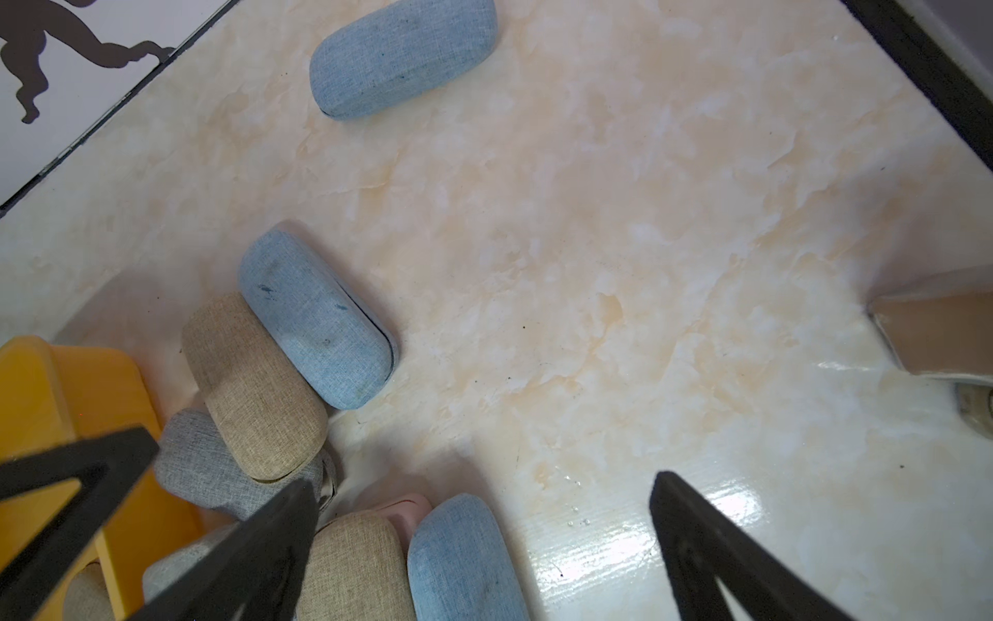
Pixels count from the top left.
Query: Report the distance the yellow tray at (74, 393) lies ahead of the fingertips along the gripper's heading. I need it in centimeters.
Result: About 15.7 cm
Query: Does the yellow tray at (74, 393) appear on the left or right relative to the tool tip?
Result: Left
